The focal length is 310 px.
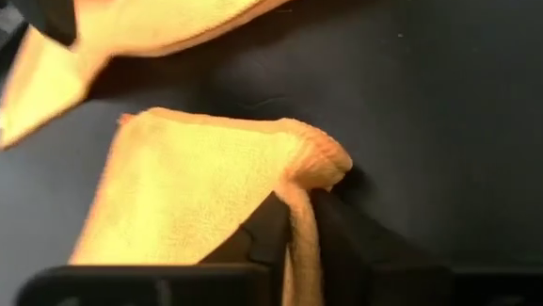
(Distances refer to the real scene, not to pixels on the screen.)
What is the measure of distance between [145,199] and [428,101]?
0.138 metres

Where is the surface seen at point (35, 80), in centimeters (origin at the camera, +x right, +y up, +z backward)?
(-21.5, 6.6, -27.4)

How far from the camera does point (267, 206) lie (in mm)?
89

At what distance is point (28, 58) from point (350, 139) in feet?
1.090

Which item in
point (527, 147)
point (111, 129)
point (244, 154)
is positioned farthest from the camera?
point (111, 129)

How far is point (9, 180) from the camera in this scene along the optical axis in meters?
0.257

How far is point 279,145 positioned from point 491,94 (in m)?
0.075

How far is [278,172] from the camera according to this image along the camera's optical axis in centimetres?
12.0

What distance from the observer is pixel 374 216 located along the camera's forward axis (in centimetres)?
10.4

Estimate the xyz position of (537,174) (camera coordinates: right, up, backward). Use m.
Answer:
(0.075, -0.006, -0.085)

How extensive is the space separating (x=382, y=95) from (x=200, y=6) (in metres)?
0.128

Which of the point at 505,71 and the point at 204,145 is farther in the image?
the point at 204,145

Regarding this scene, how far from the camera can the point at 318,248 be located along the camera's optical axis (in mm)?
94

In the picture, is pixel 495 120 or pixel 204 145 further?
pixel 204 145

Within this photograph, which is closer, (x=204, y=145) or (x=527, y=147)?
(x=527, y=147)

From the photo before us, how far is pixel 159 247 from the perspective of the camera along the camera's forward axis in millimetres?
143

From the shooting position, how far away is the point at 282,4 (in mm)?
162

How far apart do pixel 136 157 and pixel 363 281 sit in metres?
0.147

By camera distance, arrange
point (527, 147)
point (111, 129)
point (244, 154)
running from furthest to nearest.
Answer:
point (111, 129), point (244, 154), point (527, 147)

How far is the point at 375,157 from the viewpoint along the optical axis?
0.361 feet

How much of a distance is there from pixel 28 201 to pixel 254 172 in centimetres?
20.3

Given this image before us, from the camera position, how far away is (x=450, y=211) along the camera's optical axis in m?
0.093

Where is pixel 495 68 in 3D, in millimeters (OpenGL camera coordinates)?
(75, 28, -100)
